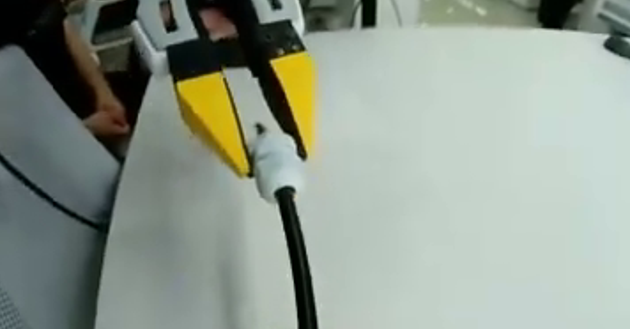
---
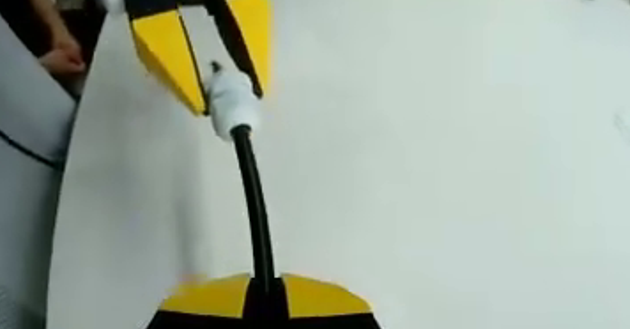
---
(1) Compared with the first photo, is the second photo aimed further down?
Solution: yes
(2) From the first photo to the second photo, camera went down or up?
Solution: down
